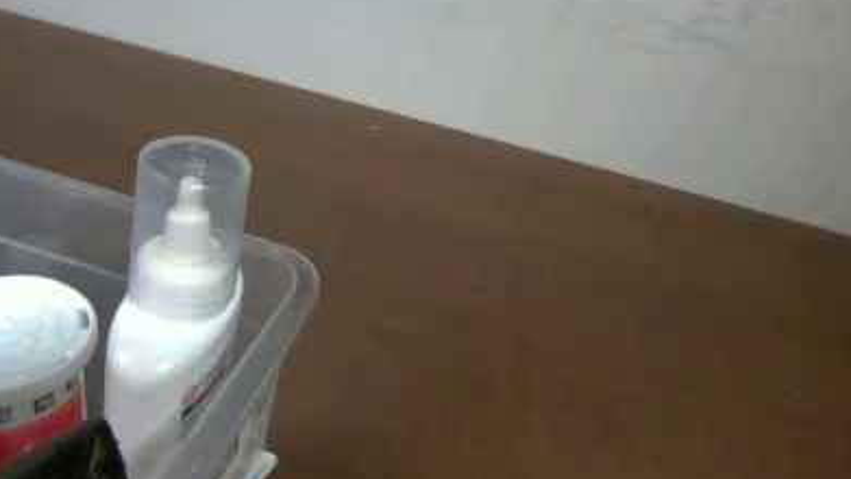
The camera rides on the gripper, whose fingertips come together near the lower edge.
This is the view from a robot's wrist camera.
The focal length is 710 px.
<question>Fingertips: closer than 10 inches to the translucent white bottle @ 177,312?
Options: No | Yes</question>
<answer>Yes</answer>
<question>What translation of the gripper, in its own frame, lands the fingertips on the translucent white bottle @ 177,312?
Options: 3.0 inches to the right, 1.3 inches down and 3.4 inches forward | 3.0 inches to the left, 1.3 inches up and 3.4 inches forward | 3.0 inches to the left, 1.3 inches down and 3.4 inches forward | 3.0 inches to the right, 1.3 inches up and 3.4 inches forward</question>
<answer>3.0 inches to the left, 1.3 inches down and 3.4 inches forward</answer>
